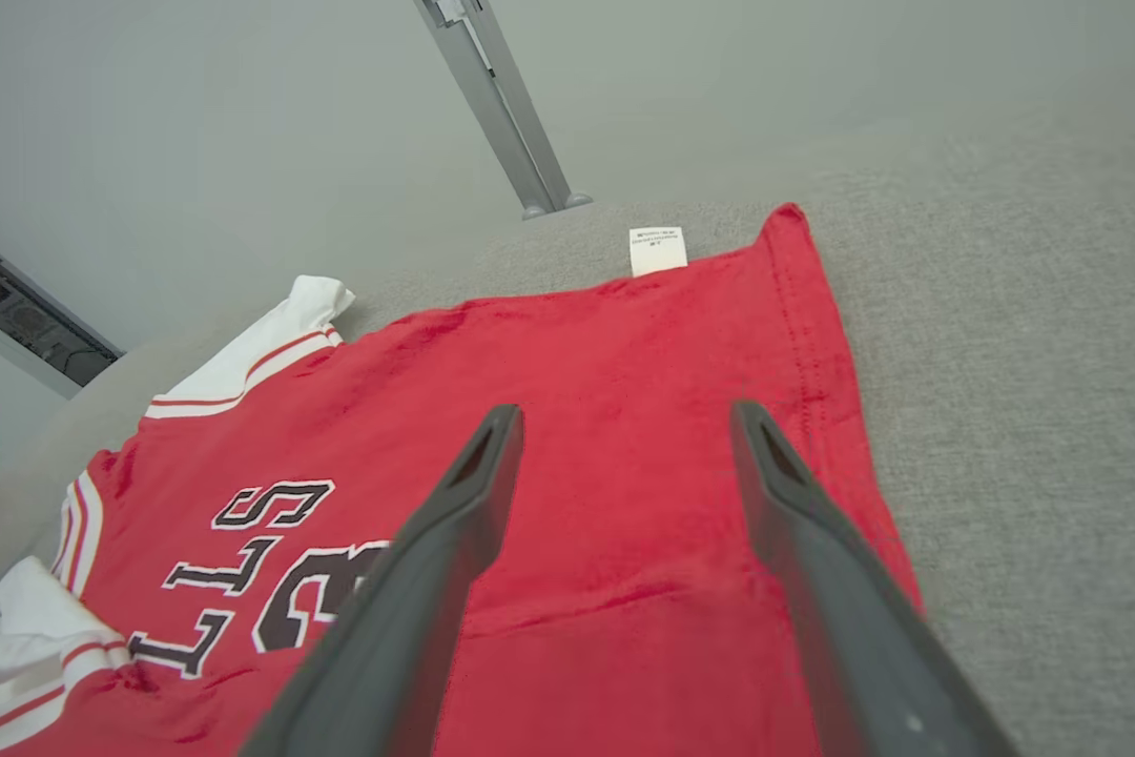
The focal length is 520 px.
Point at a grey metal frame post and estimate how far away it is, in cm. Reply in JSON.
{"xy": [493, 87], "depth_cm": 61.9}
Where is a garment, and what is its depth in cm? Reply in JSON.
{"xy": [628, 658], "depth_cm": 13.7}
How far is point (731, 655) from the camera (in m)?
0.129
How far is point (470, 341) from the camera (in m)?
0.265
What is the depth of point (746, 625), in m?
0.131
